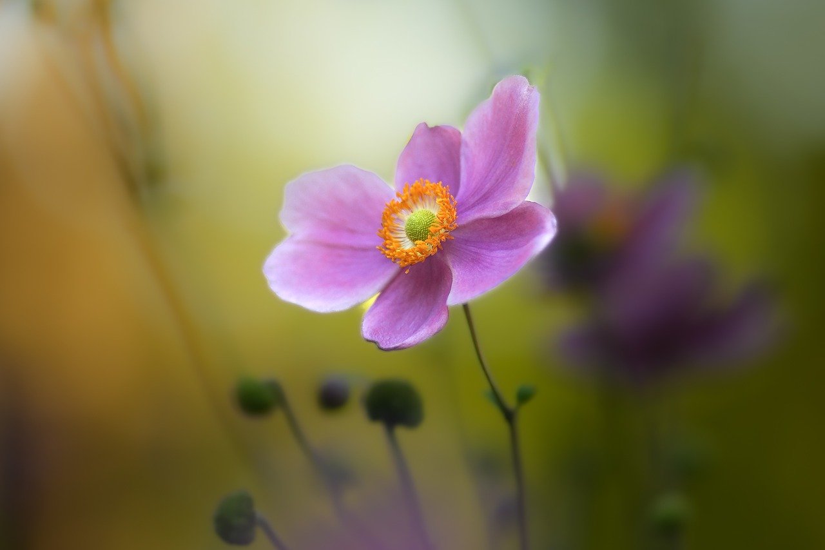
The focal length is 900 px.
**How wide is the orange stamen ring located at 409,209, so I know how far to open the claw?**
I'd say 2.0 cm.

**How long is the pink anemone flower located at 419,225 in reality?**
6.2 cm or so.

**The length of the flower petal located at 498,150 is what?**
It comes to about 3.0 cm.

